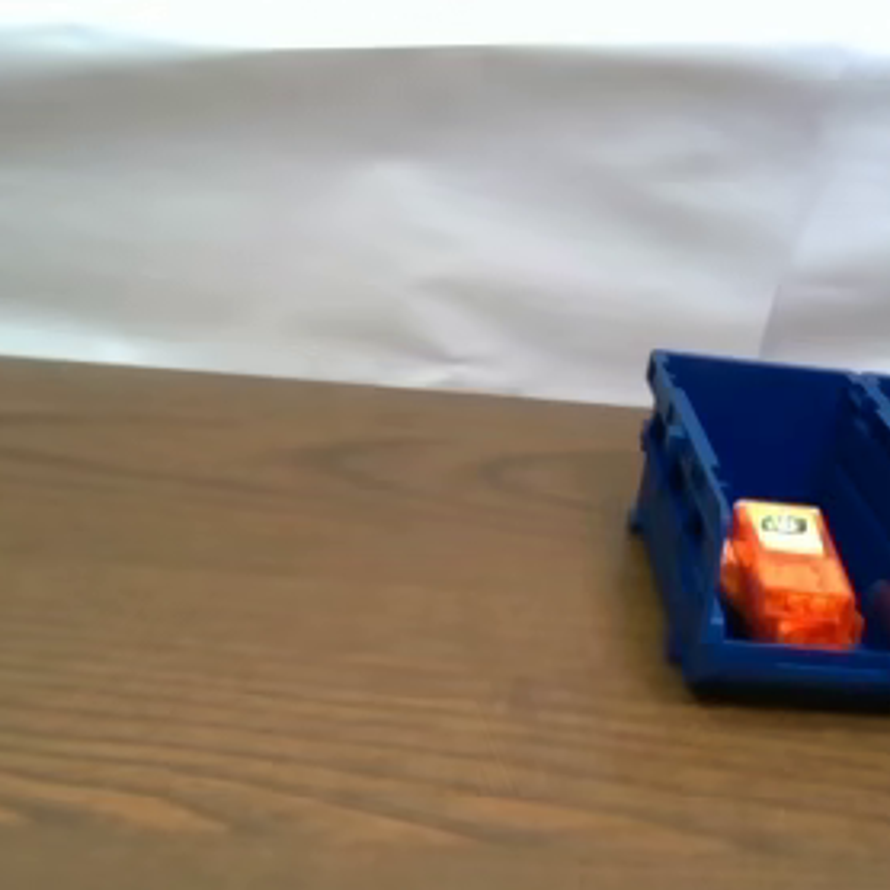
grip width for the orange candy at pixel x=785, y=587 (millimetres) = 46
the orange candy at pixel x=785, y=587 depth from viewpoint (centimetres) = 38.7
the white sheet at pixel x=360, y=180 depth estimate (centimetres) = 55.8
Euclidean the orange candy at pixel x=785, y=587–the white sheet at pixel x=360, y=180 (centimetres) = 32.5
